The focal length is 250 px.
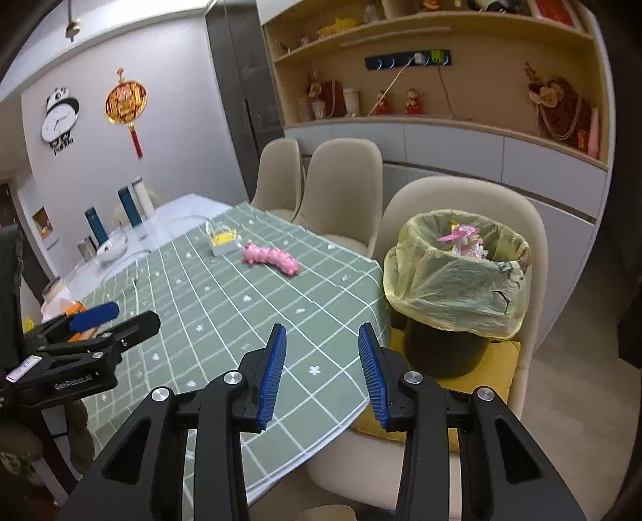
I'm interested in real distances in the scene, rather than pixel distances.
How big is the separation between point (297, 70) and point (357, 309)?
5.303ft

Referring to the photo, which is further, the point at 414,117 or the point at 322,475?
the point at 414,117

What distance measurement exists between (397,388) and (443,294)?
0.846ft

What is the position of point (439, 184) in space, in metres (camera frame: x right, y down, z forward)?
(0.245, -0.177, 0.449)

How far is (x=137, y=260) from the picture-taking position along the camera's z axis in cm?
65.6

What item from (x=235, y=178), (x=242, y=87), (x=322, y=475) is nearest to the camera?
(x=322, y=475)

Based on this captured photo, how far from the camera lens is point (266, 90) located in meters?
1.298

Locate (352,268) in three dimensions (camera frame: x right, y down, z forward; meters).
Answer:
(0.056, -0.002, 0.441)

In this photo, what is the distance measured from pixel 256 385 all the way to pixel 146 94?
233.7cm

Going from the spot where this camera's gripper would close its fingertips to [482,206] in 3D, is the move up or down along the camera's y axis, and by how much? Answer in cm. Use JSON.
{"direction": "up", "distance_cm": 16.5}

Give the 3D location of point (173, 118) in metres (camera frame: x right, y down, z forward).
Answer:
(-1.252, -1.275, 1.521)

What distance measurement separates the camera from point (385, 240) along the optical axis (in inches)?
19.79

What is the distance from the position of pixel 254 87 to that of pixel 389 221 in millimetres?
1583

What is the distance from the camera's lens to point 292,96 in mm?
1291

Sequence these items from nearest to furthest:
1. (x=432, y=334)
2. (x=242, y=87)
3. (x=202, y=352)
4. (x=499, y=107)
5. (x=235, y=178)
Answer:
(x=202, y=352)
(x=432, y=334)
(x=499, y=107)
(x=242, y=87)
(x=235, y=178)

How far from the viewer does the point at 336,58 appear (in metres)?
1.093

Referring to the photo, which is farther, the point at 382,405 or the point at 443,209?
the point at 443,209

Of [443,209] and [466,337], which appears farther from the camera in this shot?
[443,209]

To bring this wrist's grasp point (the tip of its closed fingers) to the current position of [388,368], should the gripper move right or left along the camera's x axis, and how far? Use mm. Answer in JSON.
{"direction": "right", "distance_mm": 25}

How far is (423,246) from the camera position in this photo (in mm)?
326

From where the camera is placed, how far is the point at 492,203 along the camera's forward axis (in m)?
0.399

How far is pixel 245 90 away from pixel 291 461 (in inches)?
80.16

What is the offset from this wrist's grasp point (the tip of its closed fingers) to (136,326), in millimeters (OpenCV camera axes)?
(-127, 2, 1)

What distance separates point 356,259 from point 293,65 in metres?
1.505

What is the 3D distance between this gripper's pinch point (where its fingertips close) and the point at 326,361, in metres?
0.189

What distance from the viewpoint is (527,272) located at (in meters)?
0.273

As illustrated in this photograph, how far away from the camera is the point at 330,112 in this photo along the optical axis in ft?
4.408
